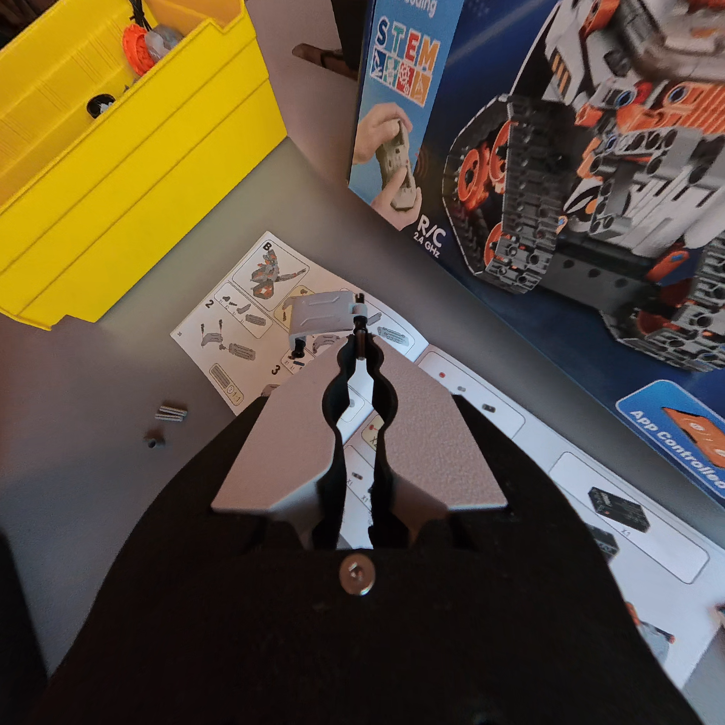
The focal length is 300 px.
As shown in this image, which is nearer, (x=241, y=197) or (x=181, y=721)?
(x=181, y=721)

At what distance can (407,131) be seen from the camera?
0.17m

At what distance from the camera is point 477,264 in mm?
170

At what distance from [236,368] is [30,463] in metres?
0.20

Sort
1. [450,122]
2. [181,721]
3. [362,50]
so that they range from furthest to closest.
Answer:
[362,50] > [450,122] > [181,721]

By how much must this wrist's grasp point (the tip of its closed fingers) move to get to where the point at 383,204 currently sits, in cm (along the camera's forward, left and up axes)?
(5.5, -1.6, 9.5)

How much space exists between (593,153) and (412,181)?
0.309ft

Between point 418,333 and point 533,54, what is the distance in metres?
0.13

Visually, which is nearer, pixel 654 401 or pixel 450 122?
pixel 654 401

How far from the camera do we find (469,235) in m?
0.17

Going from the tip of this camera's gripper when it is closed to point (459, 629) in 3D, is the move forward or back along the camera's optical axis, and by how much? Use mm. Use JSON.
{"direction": "back", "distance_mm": 109}

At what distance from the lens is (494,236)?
0.16m

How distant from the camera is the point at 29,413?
27.1cm

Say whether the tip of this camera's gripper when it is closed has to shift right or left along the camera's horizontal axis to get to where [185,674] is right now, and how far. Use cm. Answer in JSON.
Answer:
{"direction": "left", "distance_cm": 2.2}

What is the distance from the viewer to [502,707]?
0.04 metres

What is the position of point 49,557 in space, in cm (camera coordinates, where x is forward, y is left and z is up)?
(22.2, 22.9, -14.3)

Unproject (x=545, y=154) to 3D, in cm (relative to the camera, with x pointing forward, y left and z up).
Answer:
(12.5, -7.5, 8.5)

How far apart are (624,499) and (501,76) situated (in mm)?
206

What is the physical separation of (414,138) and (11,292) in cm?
30.2

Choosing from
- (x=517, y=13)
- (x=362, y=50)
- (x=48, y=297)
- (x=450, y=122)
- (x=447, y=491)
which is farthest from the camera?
(x=48, y=297)

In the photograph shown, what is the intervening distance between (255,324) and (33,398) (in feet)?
0.74

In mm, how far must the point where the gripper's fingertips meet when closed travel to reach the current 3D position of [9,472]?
330

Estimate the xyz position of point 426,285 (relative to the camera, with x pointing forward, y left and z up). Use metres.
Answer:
(0.221, -0.047, 0.056)

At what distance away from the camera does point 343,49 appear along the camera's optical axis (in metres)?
0.30

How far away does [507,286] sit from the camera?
16.1 centimetres

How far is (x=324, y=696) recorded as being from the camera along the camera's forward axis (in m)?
0.04

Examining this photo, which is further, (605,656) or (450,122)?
(450,122)
